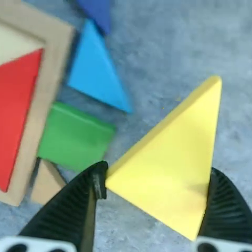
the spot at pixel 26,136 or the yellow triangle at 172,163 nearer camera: the yellow triangle at 172,163
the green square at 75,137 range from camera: 132 mm
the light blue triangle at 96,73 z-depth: 115 mm
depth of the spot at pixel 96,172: 107 mm
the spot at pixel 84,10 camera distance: 113 mm
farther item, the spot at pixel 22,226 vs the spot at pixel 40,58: the spot at pixel 22,226
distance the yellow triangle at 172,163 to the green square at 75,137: 58 mm
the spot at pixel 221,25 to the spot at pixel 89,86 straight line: 69 mm
